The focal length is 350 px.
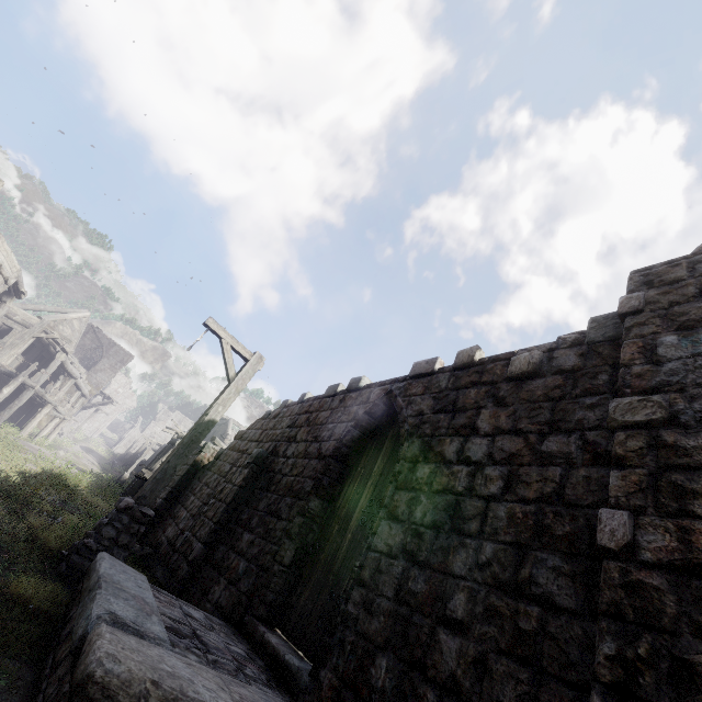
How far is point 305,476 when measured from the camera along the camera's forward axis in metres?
6.97

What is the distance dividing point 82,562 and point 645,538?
23.0 feet

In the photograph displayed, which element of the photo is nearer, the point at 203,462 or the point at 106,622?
the point at 106,622

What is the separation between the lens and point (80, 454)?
114 ft

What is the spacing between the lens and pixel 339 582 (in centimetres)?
492

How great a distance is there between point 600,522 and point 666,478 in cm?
56

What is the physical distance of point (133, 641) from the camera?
2.72 m

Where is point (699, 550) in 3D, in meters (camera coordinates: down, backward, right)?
(1.22, -2.16, 2.14)

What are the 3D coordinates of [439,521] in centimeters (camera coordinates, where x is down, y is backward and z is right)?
(196, -404, 102)

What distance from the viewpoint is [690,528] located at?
7.39ft

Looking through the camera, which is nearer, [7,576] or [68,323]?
[7,576]

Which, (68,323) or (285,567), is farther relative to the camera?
(68,323)

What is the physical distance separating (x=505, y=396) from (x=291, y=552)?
426 centimetres

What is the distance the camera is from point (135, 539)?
5.82 metres

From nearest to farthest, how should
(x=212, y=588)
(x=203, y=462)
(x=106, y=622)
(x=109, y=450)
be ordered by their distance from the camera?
(x=106, y=622), (x=212, y=588), (x=203, y=462), (x=109, y=450)

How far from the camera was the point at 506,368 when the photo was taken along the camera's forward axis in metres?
4.96

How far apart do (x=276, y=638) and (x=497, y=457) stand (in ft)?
12.9

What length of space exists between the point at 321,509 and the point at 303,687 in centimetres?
254

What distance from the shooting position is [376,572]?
4.18m

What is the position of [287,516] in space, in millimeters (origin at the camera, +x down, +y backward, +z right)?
(3052, -6488, -1166)

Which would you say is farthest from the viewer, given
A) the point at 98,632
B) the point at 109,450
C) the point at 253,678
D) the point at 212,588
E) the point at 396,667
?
the point at 109,450

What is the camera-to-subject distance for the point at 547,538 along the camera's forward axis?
310 centimetres

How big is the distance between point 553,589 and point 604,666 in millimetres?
721
